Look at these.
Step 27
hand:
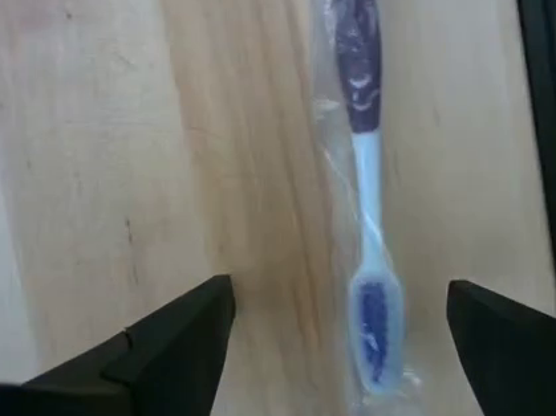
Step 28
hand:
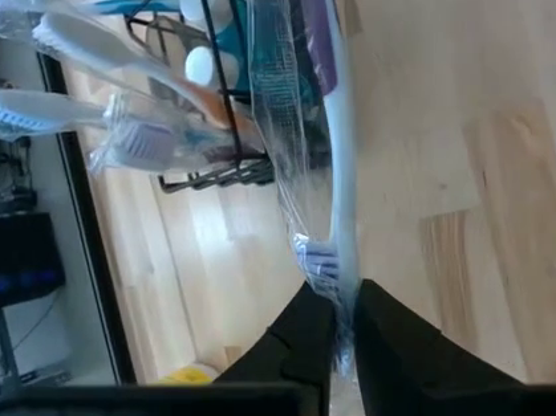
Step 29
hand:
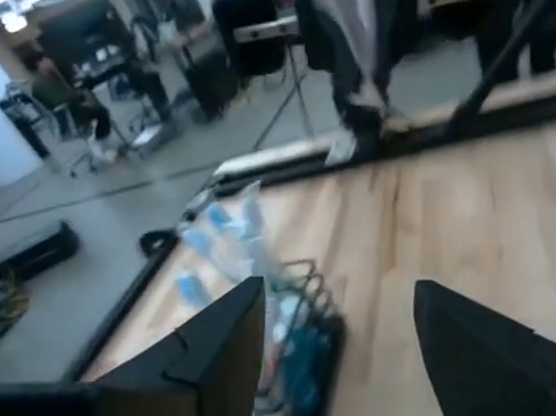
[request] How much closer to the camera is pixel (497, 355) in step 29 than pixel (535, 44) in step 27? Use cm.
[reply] 4.6 cm.
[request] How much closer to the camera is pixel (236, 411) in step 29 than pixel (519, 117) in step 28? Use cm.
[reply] 20.2 cm.
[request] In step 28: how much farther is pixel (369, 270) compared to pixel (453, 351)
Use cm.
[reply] 29.3 cm.
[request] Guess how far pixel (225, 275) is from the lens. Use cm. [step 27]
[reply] 10.9 cm.
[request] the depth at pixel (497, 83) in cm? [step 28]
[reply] 28.9 cm.
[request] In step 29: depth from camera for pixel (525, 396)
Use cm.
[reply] 5.9 cm.
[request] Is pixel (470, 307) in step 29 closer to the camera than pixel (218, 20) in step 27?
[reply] Yes.
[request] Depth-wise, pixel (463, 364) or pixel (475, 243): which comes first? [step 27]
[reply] Pixel (463, 364).
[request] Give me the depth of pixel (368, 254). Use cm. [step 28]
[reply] 35.8 cm.
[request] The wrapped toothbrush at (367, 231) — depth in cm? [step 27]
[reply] 11.3 cm.
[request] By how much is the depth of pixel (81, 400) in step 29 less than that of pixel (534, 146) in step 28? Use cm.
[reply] 24.1 cm.
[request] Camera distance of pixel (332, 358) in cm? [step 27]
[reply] 11.6 cm.
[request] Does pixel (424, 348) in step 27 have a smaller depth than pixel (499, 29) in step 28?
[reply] Yes.
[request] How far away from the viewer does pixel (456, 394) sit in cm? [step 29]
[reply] 8.1 cm.
